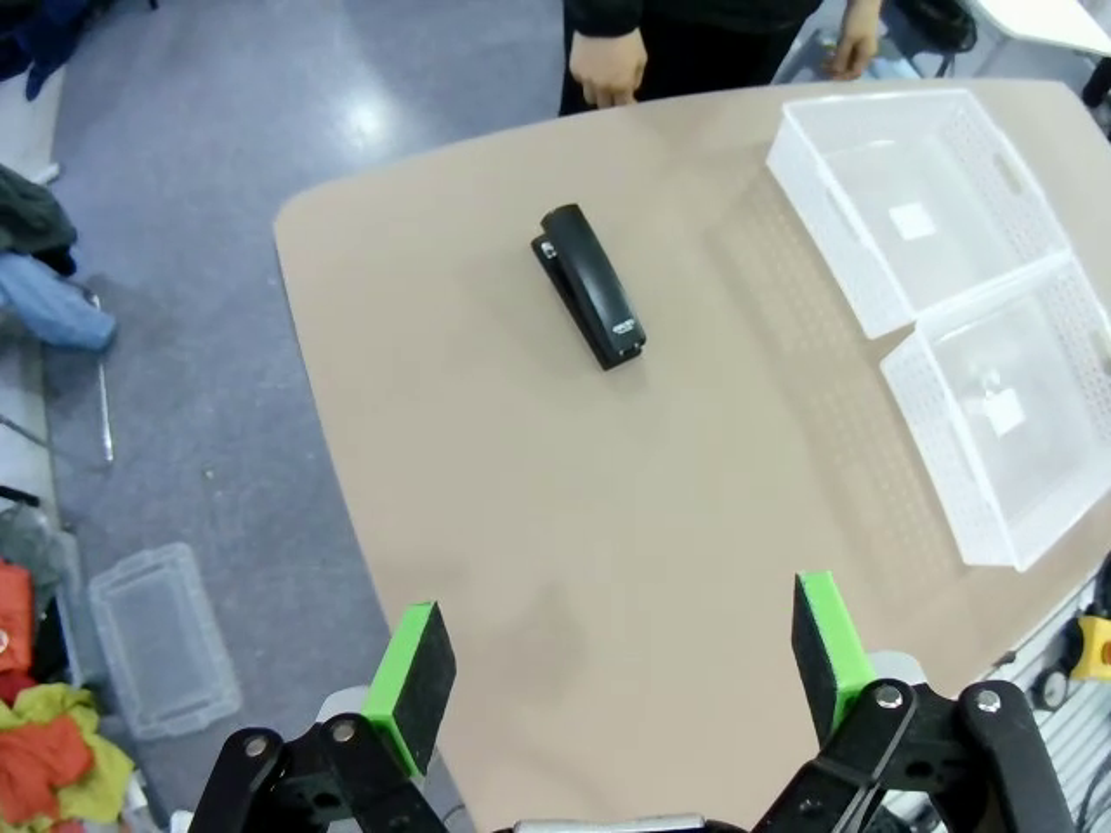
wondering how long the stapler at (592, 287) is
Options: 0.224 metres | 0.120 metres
0.120 metres
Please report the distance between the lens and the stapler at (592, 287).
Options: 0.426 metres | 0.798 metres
0.426 metres
